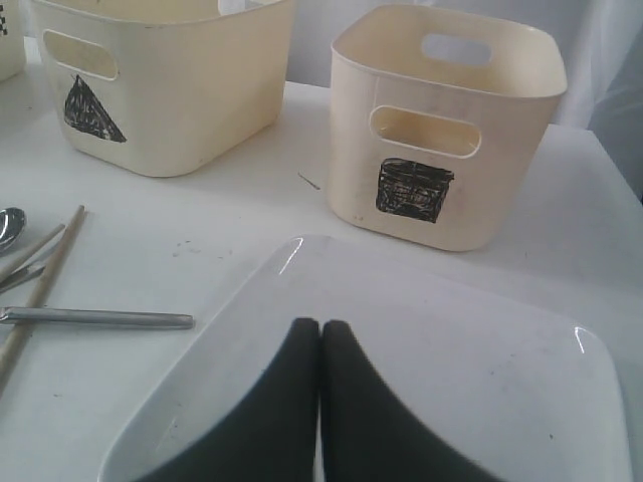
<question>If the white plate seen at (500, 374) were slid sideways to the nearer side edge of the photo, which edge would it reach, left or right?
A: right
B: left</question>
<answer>A</answer>
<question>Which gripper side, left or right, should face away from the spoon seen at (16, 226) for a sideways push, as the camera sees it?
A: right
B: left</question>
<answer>A</answer>
